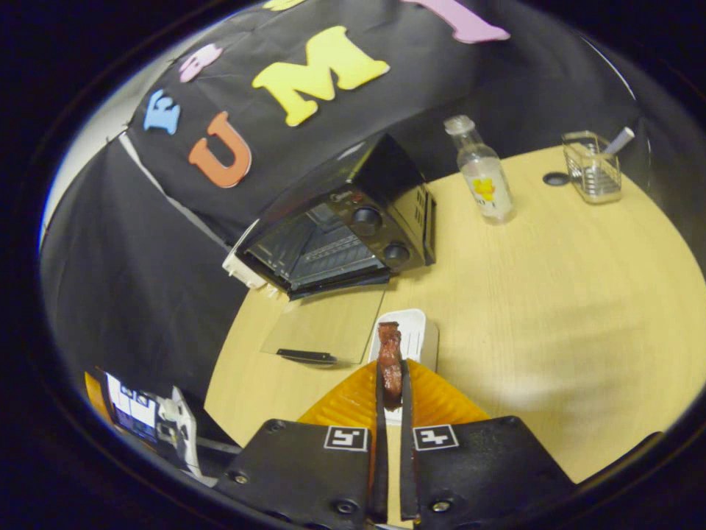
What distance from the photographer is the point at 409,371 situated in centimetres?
11.7

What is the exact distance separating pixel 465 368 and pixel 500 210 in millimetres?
262

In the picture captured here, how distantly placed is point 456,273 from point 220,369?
0.88 m

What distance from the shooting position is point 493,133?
0.43 meters

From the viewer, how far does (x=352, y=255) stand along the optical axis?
45.5 cm

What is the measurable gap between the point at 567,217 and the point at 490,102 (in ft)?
1.29

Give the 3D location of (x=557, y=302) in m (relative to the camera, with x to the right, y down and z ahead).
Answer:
(0.226, 0.047, 0.189)

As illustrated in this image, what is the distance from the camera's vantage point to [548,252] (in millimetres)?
233

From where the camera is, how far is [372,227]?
0.29 meters

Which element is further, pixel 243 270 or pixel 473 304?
pixel 243 270

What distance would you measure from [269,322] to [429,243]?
0.52 meters

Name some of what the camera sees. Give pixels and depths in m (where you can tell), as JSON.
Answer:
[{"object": "black electric oven", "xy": [341, 232]}, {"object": "small clear bottle", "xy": [484, 172]}, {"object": "white tray", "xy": [415, 339], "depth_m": 0.246}, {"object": "utensil", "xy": [593, 170]}]

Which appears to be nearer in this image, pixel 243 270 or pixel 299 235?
pixel 299 235

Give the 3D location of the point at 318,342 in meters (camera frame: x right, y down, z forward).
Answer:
(-0.066, 0.159, 0.409)

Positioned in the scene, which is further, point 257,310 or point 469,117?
point 257,310

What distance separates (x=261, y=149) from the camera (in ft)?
2.09

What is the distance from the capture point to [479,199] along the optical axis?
30.6cm

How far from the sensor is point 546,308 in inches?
7.68
